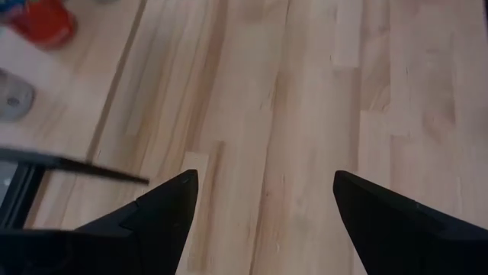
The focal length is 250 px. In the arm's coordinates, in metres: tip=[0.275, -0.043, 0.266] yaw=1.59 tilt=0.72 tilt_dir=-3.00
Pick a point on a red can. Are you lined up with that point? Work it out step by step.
Red can: pixel (41, 20)
Going straight down, the gripper lands at: (272, 219)
Gap right in the picture ≈ -0.257 m
Gap up in the picture ≈ 0.210 m
Picture right, in the arm's axes = (cos(yaw), sin(yaw)) = (cos(1.59), sin(1.59)) = (-0.019, 1.000)
Picture up, in the arm's axes = (-sin(yaw), cos(yaw)) = (-1.000, -0.019)
Move = gap right · picture right + gap up · picture up = -0.257 · (-0.019, 1.000) + 0.210 · (-1.000, -0.019) = (-0.205, -0.261) m
Goal = tip + move = (0.275, -0.043) + (-0.205, -0.261) = (0.070, -0.304) m
Distance to move = √((-0.205)² + (-0.261)²) = 0.332 m
Lined up (within 0.02 m)? 0.332 ≥ 0.02, so no
